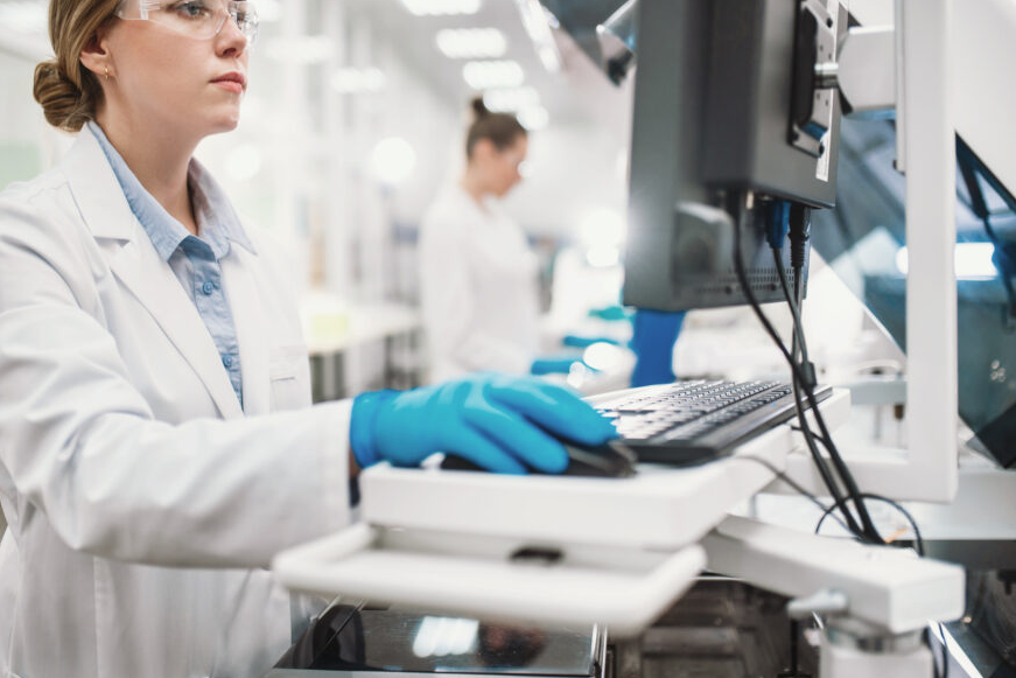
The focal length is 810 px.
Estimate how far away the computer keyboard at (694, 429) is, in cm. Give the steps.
Opposite edges: (604, 414), (793, 388)
Actual span ≈ 16.5 cm
Apparent span = sqrt((793 - 604)^2 + (414 - 388)^2) = 191 px
Distance = focal length * actual span / apparent span = 810 * 16.5 / 191 = 70.0 cm
